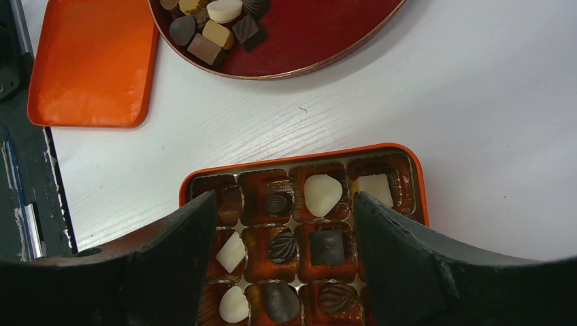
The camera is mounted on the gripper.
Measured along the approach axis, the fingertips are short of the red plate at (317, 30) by 0.19 meters.
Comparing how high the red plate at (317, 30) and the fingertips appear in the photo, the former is higher.
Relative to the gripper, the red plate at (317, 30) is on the right.
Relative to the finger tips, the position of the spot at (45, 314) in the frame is lower.
